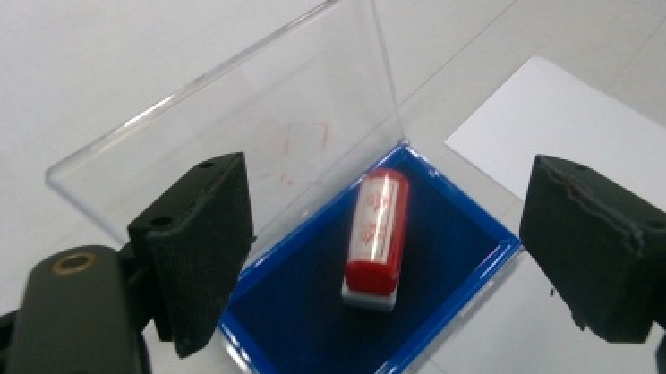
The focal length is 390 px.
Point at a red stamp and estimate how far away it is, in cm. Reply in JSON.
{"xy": [376, 235], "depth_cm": 13.6}
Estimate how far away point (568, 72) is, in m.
0.26
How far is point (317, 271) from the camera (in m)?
0.18
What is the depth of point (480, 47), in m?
0.27
